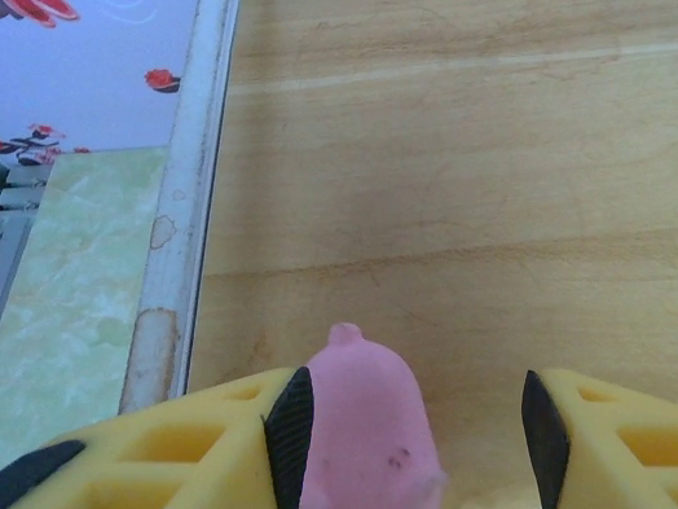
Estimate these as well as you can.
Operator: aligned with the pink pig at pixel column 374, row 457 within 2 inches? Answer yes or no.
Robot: Yes.
